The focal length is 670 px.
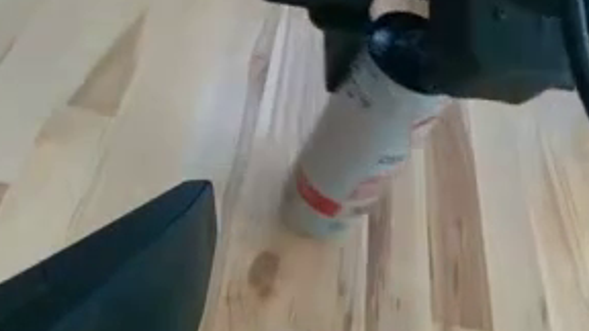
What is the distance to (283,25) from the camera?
1.877ft

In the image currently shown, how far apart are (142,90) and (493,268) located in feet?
0.908

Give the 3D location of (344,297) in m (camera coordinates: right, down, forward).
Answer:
(0.032, 0.080, 0.419)

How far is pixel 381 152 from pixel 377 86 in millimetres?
44

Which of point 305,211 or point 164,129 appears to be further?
point 164,129

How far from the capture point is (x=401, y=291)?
43.2 cm

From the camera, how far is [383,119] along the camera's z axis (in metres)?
0.337

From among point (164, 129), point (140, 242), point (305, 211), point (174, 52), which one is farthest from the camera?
point (174, 52)

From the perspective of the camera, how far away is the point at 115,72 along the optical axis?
48.4 centimetres

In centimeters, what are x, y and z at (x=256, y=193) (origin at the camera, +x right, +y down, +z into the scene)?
(-2.4, 1.7, 45.0)

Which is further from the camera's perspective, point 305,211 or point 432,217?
point 432,217

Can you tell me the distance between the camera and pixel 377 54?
0.316 metres

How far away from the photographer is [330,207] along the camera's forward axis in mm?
406

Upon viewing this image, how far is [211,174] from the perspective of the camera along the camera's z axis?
0.450 m

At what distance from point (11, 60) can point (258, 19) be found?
197 millimetres

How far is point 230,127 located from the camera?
1.573 ft

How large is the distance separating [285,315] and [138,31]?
0.821 feet

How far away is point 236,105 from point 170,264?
411mm

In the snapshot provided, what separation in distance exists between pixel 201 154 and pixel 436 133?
195mm

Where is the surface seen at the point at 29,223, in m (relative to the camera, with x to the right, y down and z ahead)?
(-0.147, 0.031, 0.395)

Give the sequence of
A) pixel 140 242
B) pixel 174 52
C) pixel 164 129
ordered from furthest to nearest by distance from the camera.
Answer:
pixel 174 52
pixel 164 129
pixel 140 242

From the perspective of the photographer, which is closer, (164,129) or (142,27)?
(164,129)

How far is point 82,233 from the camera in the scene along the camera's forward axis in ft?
1.308
